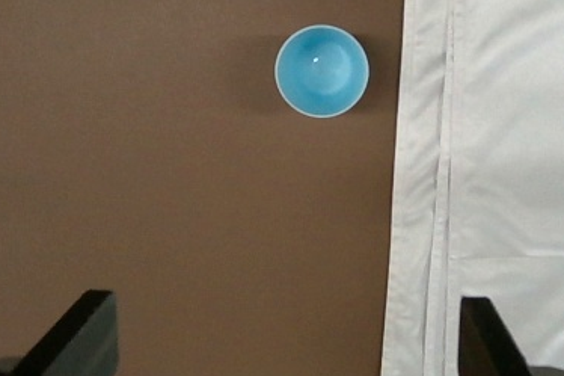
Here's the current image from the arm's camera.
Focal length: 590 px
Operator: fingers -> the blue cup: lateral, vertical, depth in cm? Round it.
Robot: right 1 cm; up 6 cm; forward 40 cm
